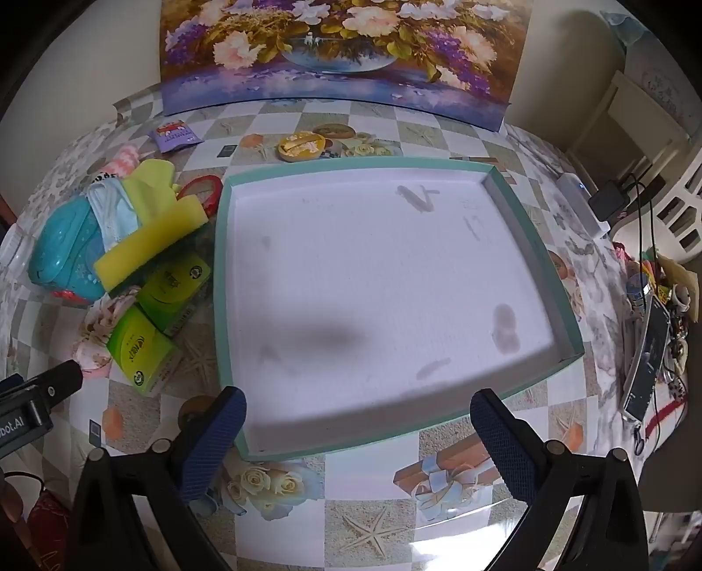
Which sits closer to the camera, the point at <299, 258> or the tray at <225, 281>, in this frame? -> the tray at <225, 281>
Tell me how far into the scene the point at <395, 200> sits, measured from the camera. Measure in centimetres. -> 24.5 centimetres
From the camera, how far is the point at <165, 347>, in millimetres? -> 156 millimetres
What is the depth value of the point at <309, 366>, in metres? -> 0.183 metres
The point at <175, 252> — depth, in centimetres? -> 18.0 centimetres
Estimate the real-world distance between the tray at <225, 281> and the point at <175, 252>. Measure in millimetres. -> 60 millimetres
